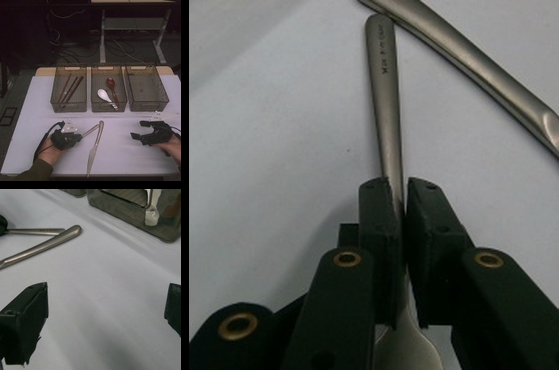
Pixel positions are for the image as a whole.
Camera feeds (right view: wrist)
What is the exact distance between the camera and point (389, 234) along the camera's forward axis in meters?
0.073

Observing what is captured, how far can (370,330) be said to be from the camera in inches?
2.00

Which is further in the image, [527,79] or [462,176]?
[527,79]

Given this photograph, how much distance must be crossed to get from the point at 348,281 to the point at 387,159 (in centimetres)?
6.3

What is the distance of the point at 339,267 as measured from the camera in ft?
0.215

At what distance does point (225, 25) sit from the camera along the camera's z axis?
0.493ft

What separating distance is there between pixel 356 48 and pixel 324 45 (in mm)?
15

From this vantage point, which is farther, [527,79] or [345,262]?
[527,79]

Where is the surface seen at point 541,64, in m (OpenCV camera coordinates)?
(0.073, -0.053, 0.146)

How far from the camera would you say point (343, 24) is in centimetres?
15.3

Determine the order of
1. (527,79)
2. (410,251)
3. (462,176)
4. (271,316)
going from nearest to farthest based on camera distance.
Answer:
(271,316) < (410,251) < (462,176) < (527,79)

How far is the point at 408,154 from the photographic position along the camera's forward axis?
0.125 metres

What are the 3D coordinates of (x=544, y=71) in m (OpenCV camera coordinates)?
(0.073, -0.049, 0.144)

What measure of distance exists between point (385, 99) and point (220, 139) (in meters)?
0.065

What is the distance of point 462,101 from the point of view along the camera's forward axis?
136 mm

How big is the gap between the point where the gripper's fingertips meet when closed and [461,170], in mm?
28

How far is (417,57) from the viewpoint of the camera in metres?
0.145

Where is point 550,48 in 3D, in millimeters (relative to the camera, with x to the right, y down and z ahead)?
(79, -61, 151)

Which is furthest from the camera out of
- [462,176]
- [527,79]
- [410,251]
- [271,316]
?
[527,79]

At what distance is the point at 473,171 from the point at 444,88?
3.9 cm

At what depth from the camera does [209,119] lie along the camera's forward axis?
0.129 m

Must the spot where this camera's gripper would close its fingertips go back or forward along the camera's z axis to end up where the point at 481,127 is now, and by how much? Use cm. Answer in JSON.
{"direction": "forward", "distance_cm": 1.8}

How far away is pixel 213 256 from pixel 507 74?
0.425ft

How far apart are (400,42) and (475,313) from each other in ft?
0.407

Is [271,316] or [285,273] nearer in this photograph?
[271,316]

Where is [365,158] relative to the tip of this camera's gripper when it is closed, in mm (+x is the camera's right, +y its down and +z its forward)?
(-11, -16, 11)

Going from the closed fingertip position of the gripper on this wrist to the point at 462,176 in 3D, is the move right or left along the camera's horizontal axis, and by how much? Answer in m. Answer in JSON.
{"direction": "right", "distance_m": 0.024}
